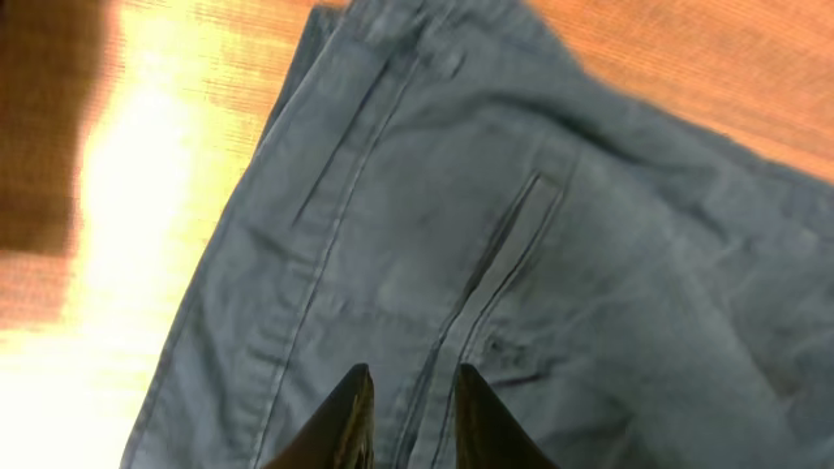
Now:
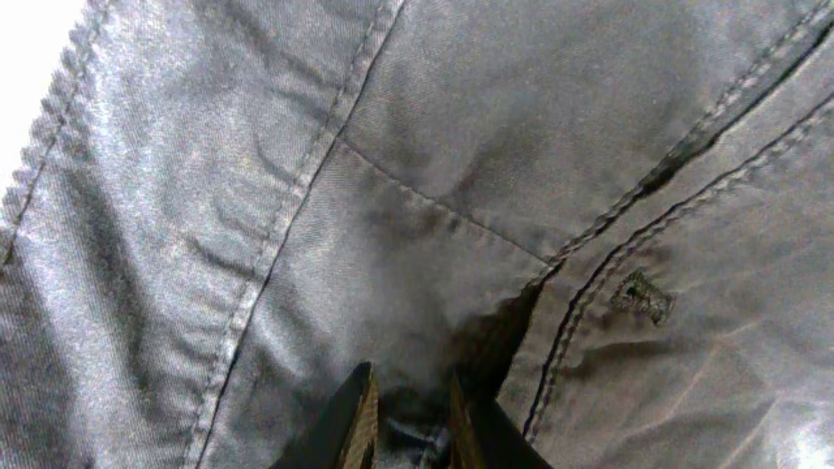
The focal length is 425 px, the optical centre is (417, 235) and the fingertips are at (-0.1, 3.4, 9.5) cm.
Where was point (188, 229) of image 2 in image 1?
[247, 342]
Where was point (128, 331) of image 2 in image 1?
[218, 400]
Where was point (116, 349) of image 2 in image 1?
[213, 410]
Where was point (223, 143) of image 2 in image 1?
[263, 297]
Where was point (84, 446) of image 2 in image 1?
[198, 458]
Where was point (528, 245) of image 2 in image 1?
[421, 322]
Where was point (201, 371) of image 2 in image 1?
[255, 419]
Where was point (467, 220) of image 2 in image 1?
[384, 313]
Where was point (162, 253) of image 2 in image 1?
[235, 356]
